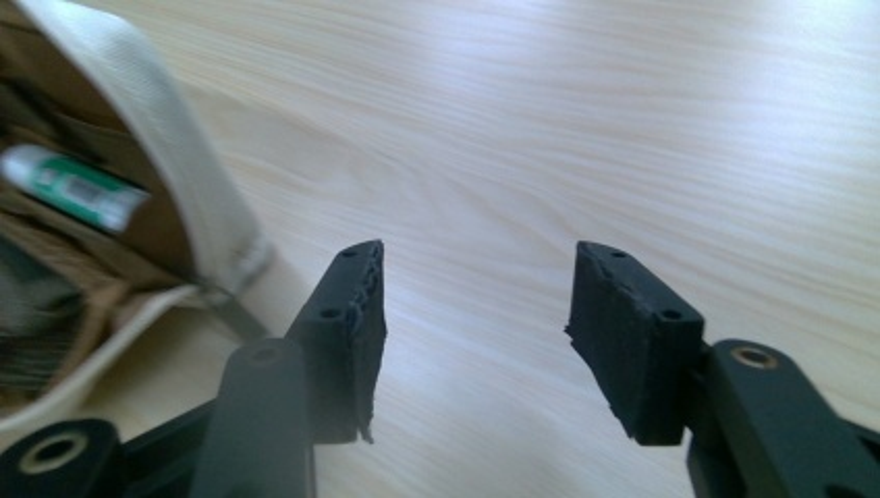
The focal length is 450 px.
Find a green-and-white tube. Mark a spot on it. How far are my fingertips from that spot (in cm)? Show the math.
Where the fingertips would meet: pixel (475, 275), depth: about 11.2 cm
Green-and-white tube: pixel (81, 191), depth: about 18.8 cm
Ahead = object depth - fingertip depth = 18.8 - 11.2 = 7.6 cm
Right of the fingertips: about -15.9 cm
Down from the fingertips: about -3.0 cm
Distance = sqrt(ahead^2 + right^2 + down^2) = sqrt(7.6^2 + (-15.9)^2 + (-3.0)^2) = 17.9 cm
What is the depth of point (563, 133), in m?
0.23
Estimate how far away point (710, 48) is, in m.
0.26
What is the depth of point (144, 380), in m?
0.18
